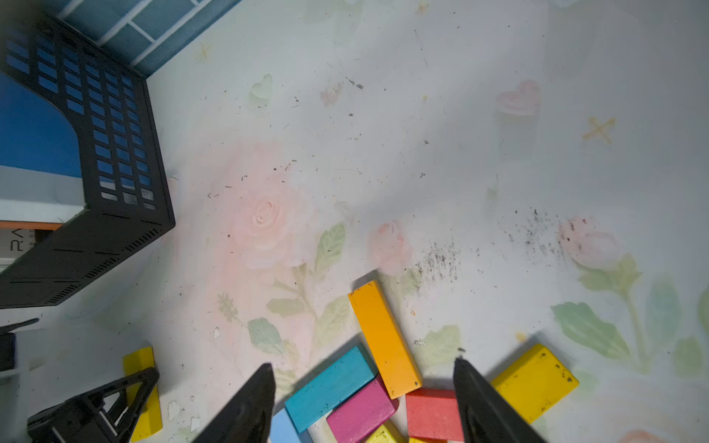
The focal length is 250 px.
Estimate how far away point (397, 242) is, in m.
0.243
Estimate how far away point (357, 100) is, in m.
0.282
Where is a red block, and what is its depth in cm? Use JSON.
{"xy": [432, 405], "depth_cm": 20.2}
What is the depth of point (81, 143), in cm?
26.8
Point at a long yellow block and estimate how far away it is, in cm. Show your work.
Position in the image: (400, 373)
Edge pixels: (369, 345), (400, 332)
Size in pixels = √((400 - 369)² + (345 - 332)²) = 34 px
Real size ≈ 3.0 cm
Distance from the camera = focal length × real size / size in pixels = 250 × 3.0 / 34 = 22.1 cm
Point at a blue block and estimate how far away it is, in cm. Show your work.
Position in the image: (348, 374)
Edge pixels: (291, 418), (366, 361)
Size in pixels = √((366 - 291)² + (418 - 361)²) = 94 px
Real size ≈ 9.0 cm
Distance from the camera = focal length × real size / size in pixels = 250 × 9.0 / 94 = 23.9 cm
